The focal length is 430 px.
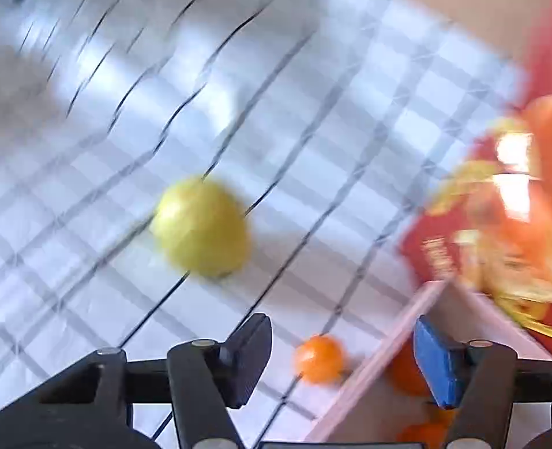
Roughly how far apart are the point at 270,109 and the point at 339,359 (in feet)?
0.59

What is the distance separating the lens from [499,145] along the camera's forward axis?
0.763 feet

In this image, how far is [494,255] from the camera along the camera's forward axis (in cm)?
23.9

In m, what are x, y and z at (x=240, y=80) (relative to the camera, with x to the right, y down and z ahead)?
(-0.028, -0.106, 0.306)

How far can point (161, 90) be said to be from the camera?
0.32m

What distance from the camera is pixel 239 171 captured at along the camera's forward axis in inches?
12.78

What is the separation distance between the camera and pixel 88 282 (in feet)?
0.83

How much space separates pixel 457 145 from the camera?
30.5 cm

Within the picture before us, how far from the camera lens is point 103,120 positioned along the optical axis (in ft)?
1.10

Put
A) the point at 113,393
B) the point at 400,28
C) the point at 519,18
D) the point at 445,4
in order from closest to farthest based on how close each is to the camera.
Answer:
the point at 113,393
the point at 519,18
the point at 445,4
the point at 400,28

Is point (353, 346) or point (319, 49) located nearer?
point (353, 346)

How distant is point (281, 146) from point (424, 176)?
115 mm

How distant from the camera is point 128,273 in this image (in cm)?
26.3

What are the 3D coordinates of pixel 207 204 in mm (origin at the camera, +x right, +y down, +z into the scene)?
(-39, -11, 241)

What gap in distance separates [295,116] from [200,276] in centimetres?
13.3

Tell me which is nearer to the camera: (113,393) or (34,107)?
(113,393)

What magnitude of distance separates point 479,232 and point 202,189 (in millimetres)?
172

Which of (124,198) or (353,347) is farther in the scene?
(124,198)

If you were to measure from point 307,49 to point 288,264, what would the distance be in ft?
0.55

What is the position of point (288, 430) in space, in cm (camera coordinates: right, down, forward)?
(0.4, 11.6, 22.4)

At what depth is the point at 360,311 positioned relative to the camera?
0.946 ft

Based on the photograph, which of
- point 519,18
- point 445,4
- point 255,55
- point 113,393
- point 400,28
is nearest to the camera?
point 113,393

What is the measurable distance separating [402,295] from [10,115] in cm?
36.0
